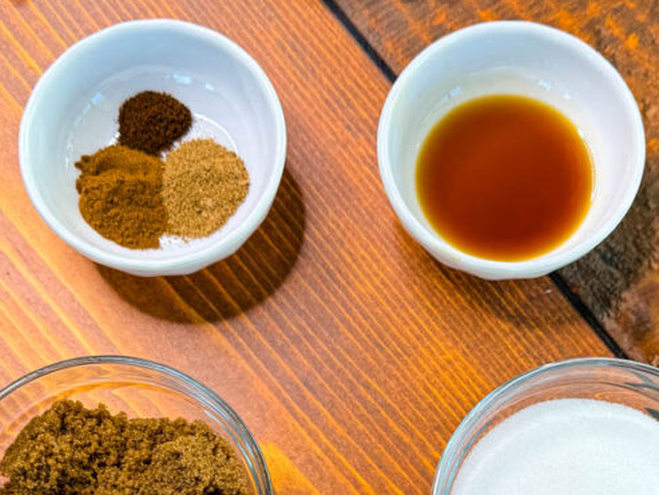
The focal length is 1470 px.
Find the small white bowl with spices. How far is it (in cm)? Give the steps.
Location: (92, 129)
Edge pixels: (22, 134), (284, 142)
Size in pixels = sqrt((284 - 22)^2 + (142 - 134)^2) = 262 px
Actual size: about 8.2 cm
Distance from the camera = focal length * actual size / size in pixels = 1470 * 8.2 / 262 = 46.0 cm
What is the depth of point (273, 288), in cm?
46.3
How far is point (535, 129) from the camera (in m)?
0.467
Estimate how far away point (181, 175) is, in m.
0.456
